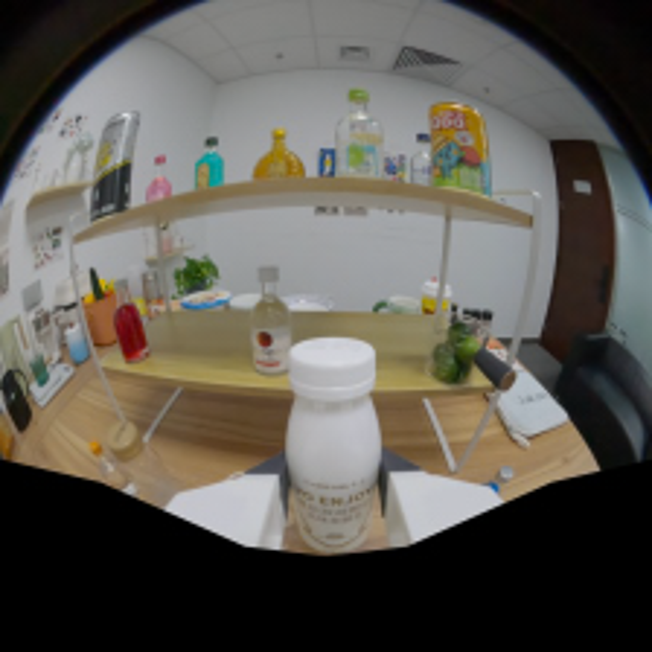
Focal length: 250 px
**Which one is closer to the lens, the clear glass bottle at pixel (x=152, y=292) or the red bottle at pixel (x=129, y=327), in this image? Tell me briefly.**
The red bottle, I think.

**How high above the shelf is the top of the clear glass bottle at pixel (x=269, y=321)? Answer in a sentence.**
Its top is 3.8 inches up.

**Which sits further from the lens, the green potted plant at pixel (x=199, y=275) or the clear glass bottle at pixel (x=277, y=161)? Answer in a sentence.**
It's the green potted plant.

